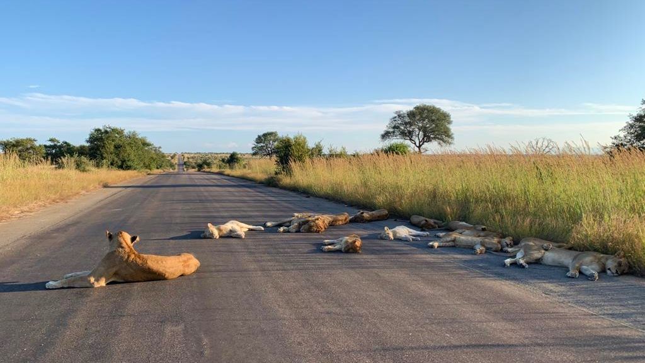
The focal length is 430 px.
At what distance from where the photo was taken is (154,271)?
207 inches

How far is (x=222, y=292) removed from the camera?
16.3ft

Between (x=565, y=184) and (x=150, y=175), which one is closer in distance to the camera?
(x=565, y=184)

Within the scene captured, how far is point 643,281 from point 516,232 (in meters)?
2.61

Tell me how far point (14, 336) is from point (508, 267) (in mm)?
5905

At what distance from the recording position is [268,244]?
305 inches

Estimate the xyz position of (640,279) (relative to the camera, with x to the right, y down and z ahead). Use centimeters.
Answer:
(403, 124, 543)

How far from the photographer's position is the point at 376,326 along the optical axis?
12.8 ft

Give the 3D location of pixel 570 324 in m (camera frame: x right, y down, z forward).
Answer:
(2.31, 1.33, 4.00)

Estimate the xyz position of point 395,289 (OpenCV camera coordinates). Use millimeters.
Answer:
(863, 1271, 5051)

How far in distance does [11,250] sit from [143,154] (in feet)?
200

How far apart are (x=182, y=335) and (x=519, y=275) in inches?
171

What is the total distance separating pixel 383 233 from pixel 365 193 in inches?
264

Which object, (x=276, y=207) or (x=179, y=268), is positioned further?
(x=276, y=207)

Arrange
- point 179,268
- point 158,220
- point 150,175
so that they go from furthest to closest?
point 150,175 > point 158,220 > point 179,268

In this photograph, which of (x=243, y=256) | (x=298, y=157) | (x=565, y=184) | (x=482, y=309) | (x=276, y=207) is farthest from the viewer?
(x=298, y=157)

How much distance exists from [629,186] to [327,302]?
6.63m

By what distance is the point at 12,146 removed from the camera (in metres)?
41.9

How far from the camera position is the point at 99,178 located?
31.0 metres

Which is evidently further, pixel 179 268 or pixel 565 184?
pixel 565 184

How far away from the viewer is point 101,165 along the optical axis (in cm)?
4525

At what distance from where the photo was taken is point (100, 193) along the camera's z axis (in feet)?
72.1

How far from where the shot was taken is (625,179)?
818 cm
